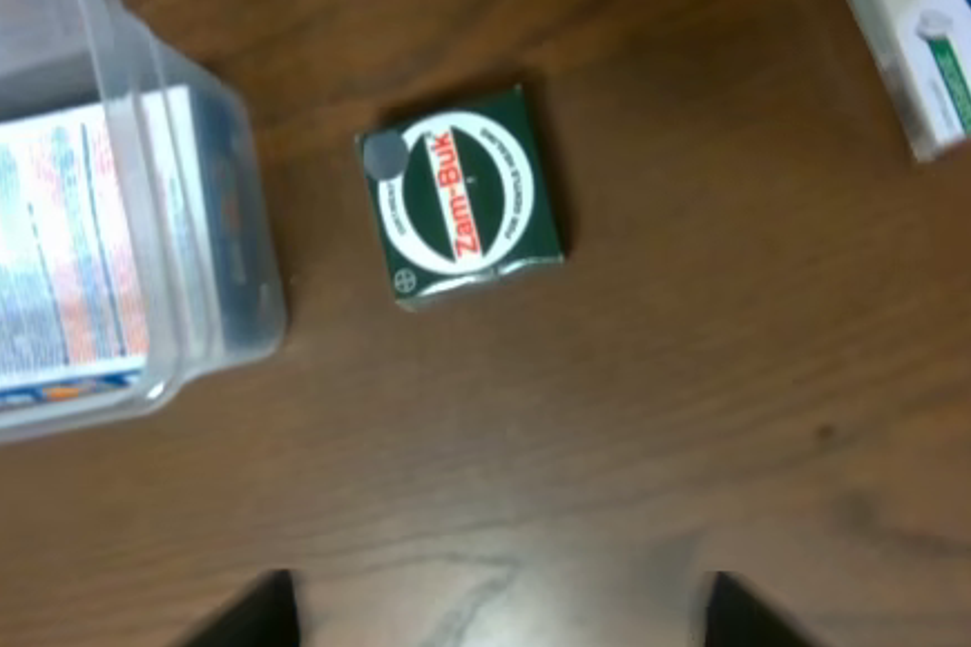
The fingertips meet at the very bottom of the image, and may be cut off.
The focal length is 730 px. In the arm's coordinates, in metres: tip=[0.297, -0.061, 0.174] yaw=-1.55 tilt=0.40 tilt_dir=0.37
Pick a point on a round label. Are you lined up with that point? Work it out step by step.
Round label: pixel (454, 208)
Spot straight below the gripper: (573, 426)
Offset right in the picture ≈ -0.041 m
Offset up in the picture ≈ 0.080 m
Picture right, in the arm's axes = (cos(yaw), sin(yaw)) = (cos(-1.55), sin(-1.55)) = (0.021, -1.000)
Picture up, in the arm's axes = (-sin(yaw), cos(yaw)) = (1.000, 0.021)
Move = offset right × picture right + offset up × picture up = -0.041 × (0.021, -1.000) + 0.080 × (1.000, 0.021) = (0.079, 0.043) m
Goal = tip + move = (0.297, -0.061) + (0.079, 0.043) = (0.376, -0.018) m
Length of the move = √(0.079² + 0.043²) = 0.090 m
Lined up (within 0.02 m)? 0.090 ≥ 0.02, so no
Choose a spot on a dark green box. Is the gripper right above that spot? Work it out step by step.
Dark green box: pixel (454, 161)
Spot straight below the gripper: (573, 426)
Offset right in the picture ≈ -0.041 m
Offset up in the picture ≈ 0.096 m
Picture right, in the arm's axes = (cos(yaw), sin(yaw)) = (cos(-1.55), sin(-1.55)) = (0.021, -1.000)
Picture up, in the arm's axes = (-sin(yaw), cos(yaw)) = (1.000, 0.021)
Move = offset right × picture right + offset up × picture up = -0.041 × (0.021, -1.000) + 0.096 × (1.000, 0.021) = (0.095, 0.043) m
Goal = tip + move = (0.297, -0.061) + (0.095, 0.043) = (0.392, -0.018) m
Length of the move = √(0.095² + 0.043²) = 0.104 m
Lined up (within 0.02 m)? 0.104 ≥ 0.02, so no
